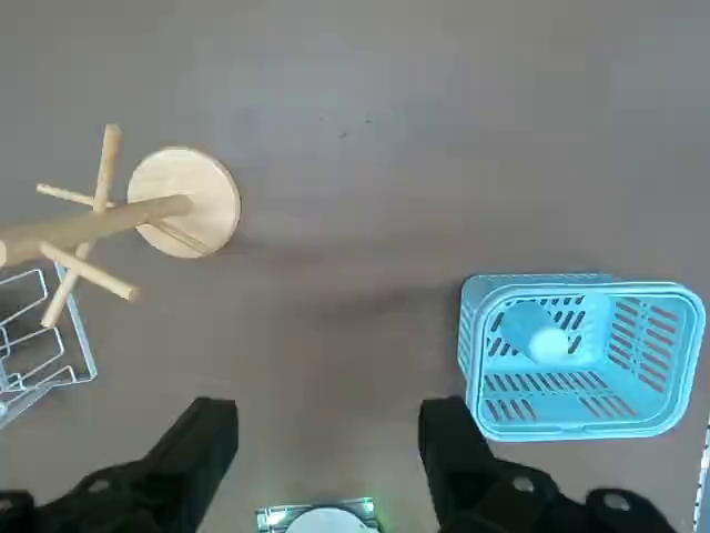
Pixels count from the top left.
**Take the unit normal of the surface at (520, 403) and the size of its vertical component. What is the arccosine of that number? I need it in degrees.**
87

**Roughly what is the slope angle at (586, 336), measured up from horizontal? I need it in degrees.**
2

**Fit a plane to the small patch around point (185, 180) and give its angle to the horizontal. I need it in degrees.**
0

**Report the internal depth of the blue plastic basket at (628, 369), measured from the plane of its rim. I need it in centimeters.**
15.3

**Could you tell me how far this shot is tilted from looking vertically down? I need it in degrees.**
14

